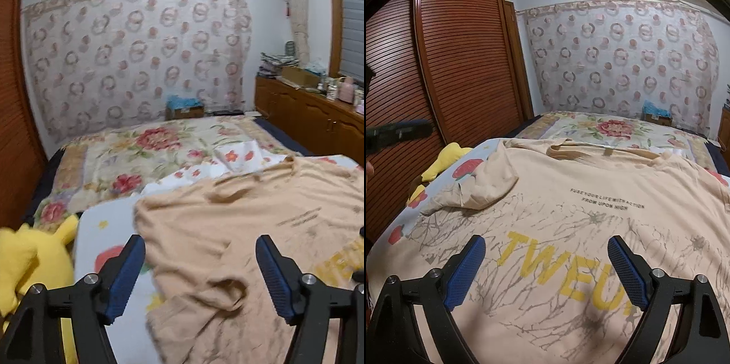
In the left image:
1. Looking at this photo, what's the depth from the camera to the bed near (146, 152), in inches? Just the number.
40.9
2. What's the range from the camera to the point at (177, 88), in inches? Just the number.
72.6
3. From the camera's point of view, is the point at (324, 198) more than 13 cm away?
Yep.
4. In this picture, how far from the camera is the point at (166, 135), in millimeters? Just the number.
1200
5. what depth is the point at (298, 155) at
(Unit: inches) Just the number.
37.7
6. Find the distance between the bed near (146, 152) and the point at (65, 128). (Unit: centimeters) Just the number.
127.5
